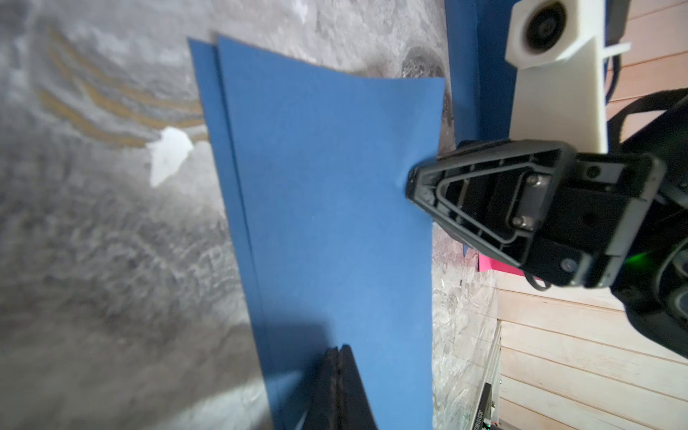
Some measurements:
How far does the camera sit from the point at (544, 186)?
11.5 centimeters
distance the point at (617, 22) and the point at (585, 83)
2.4 centimeters
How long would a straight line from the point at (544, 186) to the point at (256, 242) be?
13.3 centimeters
